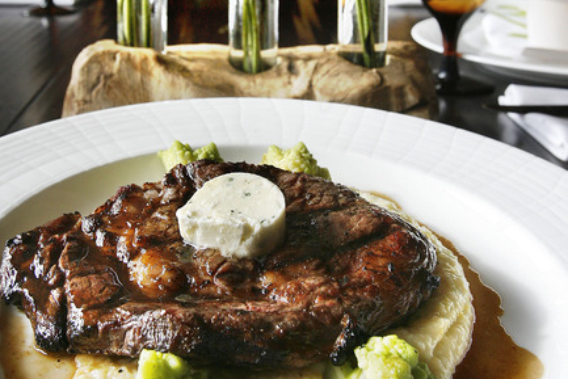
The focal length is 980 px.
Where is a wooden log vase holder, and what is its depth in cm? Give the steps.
Position in the image: (221, 79)
Opposite edges: (71, 76), (433, 81)
Size in the image = √((433 − 71)² + (81 − 76)²) = 362 px
Real size ≈ 23.8 cm
Depth = focal length × real size ÷ size in the image = 980 × 23.8 ÷ 362 = 64.4 cm
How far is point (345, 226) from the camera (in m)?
0.454
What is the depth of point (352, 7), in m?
0.667
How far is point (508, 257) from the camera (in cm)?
48.3
